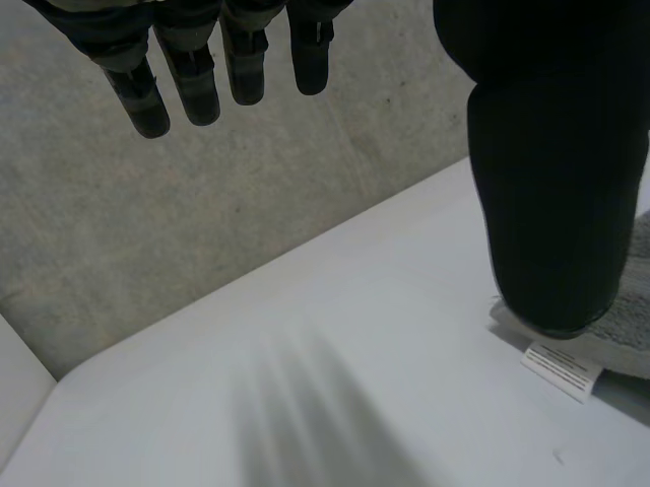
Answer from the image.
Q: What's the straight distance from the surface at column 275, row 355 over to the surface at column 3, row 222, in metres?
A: Roughly 0.423 m in a straight line.
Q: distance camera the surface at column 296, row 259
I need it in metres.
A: Somewhere near 0.637 m.
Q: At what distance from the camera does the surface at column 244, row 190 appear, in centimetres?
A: Approximately 62.9 cm.
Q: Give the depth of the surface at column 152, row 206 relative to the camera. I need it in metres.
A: It's about 0.592 m away.
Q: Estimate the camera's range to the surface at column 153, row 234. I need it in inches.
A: It's about 23.6 in away.
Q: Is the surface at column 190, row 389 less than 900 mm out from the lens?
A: Yes.
